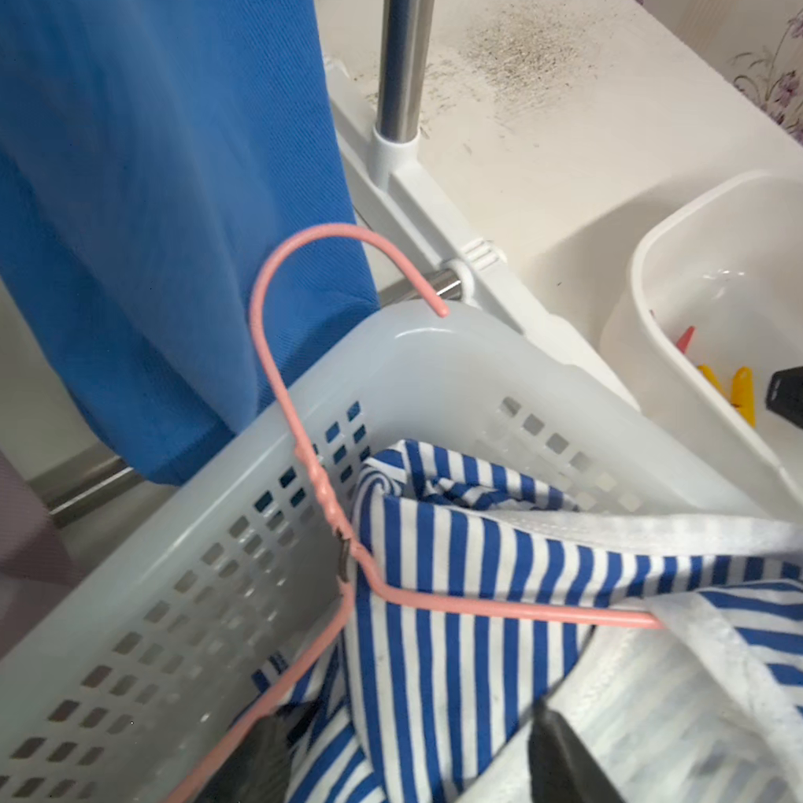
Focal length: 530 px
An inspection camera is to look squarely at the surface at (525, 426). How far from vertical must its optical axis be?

62 degrees

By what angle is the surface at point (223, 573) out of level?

75 degrees

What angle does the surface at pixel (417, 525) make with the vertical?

62 degrees

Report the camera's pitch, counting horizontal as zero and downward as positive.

61 degrees

